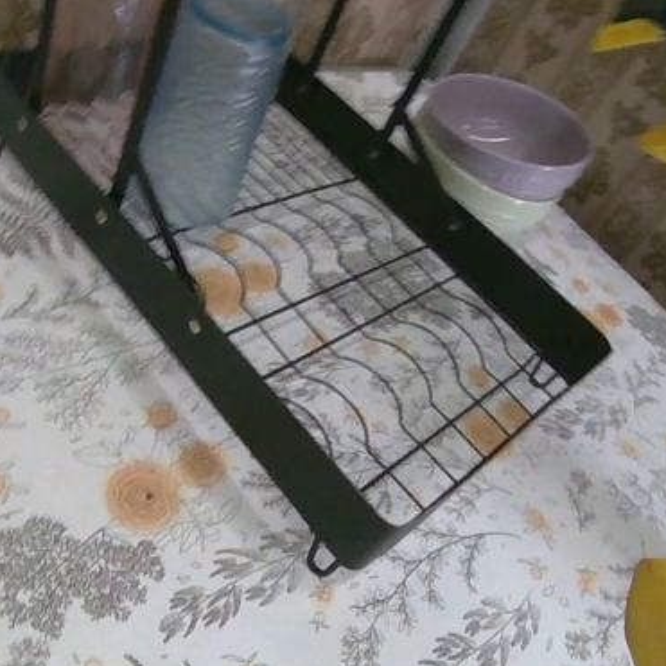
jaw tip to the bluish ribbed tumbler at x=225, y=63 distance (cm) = 38
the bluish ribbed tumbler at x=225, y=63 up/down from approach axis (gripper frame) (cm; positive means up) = 4
